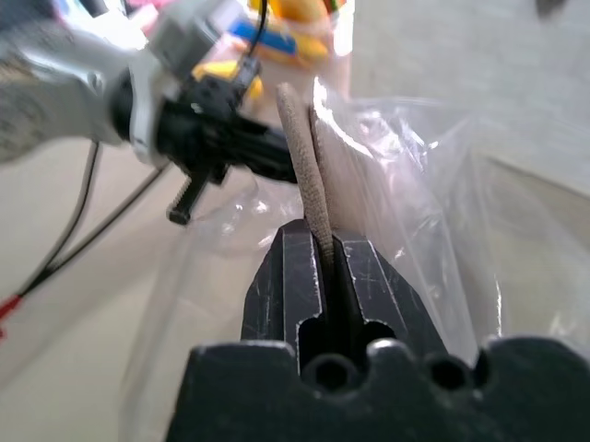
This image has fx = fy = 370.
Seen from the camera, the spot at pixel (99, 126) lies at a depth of 22.3cm.
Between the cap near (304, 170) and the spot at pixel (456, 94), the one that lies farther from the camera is the spot at pixel (456, 94).
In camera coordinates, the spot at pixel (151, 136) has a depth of 21.2cm.
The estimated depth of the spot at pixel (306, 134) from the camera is 10.1cm.
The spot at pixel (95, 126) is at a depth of 22.3cm.
